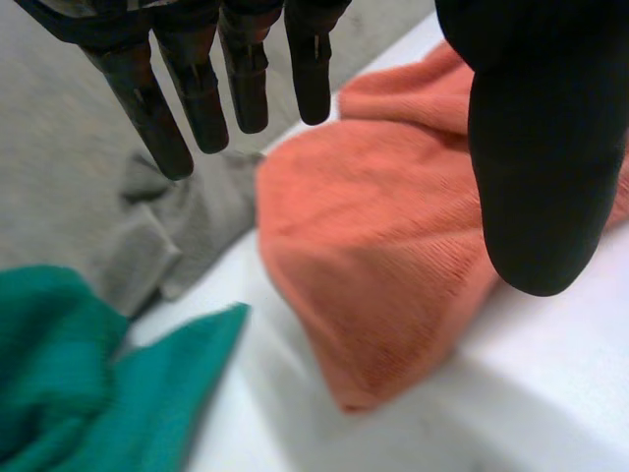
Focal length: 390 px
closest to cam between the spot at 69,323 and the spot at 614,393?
the spot at 614,393

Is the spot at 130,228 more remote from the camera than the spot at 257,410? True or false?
true

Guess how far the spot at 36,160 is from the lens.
about 0.541 m

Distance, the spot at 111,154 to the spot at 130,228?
about 0.242 m

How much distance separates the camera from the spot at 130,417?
about 0.266 m

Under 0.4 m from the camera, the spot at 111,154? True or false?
false

